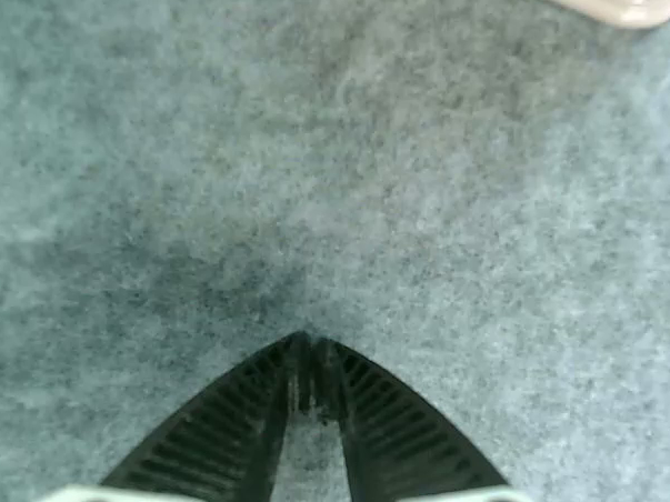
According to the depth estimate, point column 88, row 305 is 14.5 centimeters from the camera.
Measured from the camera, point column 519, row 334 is 14.6 centimeters away.
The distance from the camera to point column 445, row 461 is 8.7 centimeters.
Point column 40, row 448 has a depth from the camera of 14.5 centimeters.
